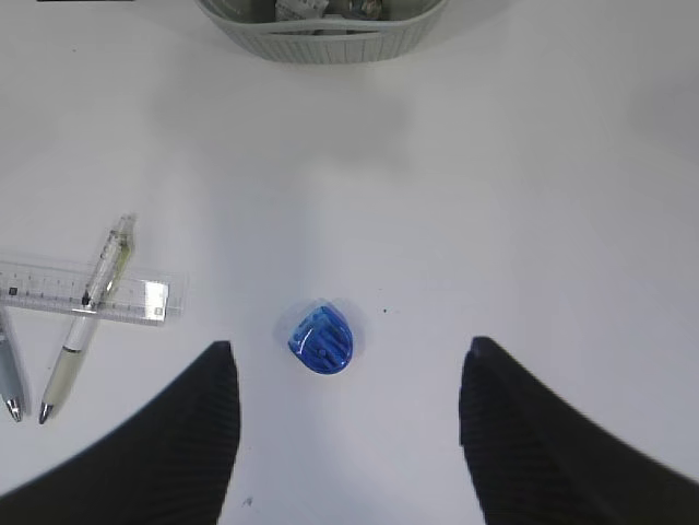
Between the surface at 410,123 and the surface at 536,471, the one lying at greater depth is the surface at 410,123.
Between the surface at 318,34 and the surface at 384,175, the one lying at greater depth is the surface at 384,175.
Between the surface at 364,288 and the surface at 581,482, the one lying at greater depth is the surface at 364,288.
